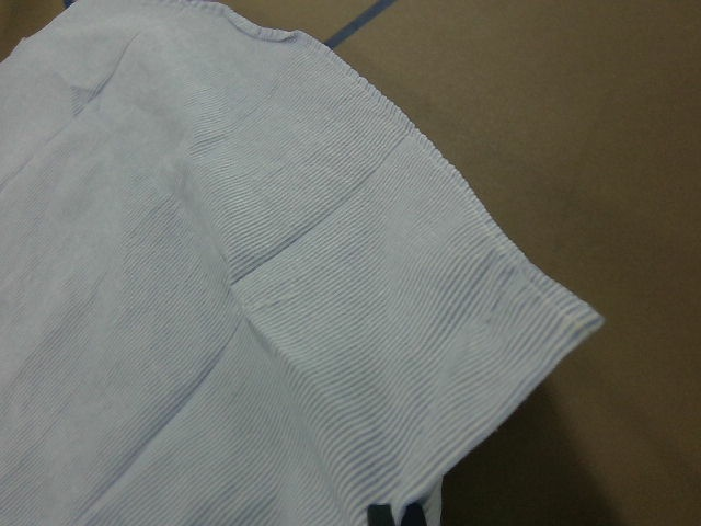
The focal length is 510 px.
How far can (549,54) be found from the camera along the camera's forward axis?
10.93 inches

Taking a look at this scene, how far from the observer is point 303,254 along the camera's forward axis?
254mm

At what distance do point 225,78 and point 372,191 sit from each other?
15.2cm

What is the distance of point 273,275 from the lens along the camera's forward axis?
255 millimetres

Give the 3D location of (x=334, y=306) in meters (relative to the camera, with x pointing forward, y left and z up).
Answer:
(0.234, 0.008, -0.021)

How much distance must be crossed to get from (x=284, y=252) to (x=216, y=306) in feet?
0.155

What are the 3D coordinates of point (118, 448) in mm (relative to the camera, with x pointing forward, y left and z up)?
(258, 119, -95)

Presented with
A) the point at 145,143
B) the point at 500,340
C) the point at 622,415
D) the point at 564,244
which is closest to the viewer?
the point at 500,340

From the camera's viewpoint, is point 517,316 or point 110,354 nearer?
point 517,316

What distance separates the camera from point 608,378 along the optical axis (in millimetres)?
214

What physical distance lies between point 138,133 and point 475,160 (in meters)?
0.227

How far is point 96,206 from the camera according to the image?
0.337 metres

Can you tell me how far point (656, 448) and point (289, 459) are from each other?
5.80 inches

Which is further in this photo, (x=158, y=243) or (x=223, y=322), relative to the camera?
(x=158, y=243)

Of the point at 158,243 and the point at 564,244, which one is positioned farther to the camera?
the point at 158,243

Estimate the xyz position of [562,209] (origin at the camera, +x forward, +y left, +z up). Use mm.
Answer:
(245, -102, 25)

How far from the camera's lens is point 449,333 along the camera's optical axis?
0.195 metres

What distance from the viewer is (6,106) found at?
17.06 inches

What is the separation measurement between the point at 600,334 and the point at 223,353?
17.7 centimetres

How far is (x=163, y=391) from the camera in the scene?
262 millimetres

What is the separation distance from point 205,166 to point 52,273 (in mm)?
130

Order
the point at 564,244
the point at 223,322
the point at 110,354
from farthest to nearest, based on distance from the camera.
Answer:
the point at 110,354
the point at 223,322
the point at 564,244

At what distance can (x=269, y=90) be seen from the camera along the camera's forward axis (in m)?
0.321
